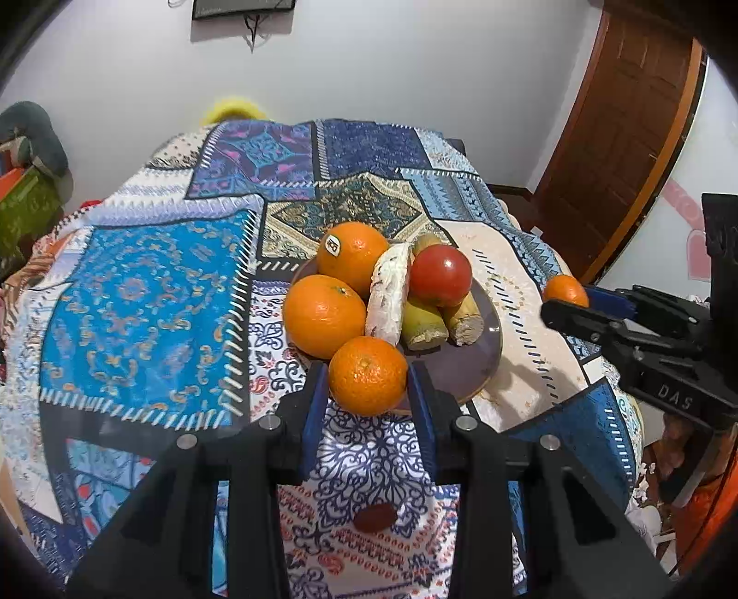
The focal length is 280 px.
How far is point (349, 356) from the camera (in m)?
0.119
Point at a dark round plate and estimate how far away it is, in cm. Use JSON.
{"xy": [460, 371], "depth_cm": 22.1}
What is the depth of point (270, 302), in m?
0.244
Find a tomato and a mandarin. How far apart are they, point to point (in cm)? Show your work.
Tomato: at (442, 271), depth: about 20.2 cm
Mandarin: at (324, 313), depth: about 18.3 cm
Gap in the image plane: about 8.7 cm
Depth gap = 20.2 - 18.3 = 1.9 cm
Distance = sqrt(gap in the image plane^2 + depth gap^2) = sqrt(8.7^2 + 1.9^2) = 8.9 cm
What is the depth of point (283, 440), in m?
0.070
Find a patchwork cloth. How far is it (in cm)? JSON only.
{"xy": [150, 333], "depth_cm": 18.9}
